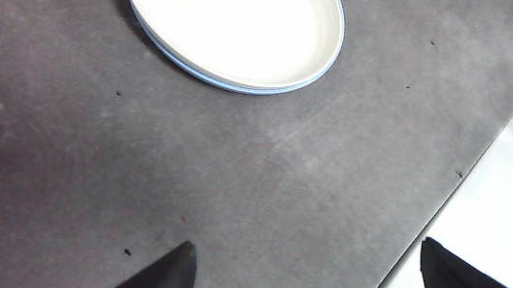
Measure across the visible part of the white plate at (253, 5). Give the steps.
Real size: about 19.6 cm
Endpoints: (131, 5), (341, 5)
Apparent size = 341 - 131 = 210 px
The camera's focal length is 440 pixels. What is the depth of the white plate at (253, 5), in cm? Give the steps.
Distance from the camera = focal length * real size / apparent size = 440 * 19.6 / 210 = 41.1 cm
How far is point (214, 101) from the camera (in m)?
0.371
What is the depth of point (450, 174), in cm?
44.6
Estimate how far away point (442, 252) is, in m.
0.110
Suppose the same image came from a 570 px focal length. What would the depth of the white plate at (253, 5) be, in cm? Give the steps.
Distance from the camera = focal length * real size / apparent size = 570 * 19.6 / 210 = 53.2 cm
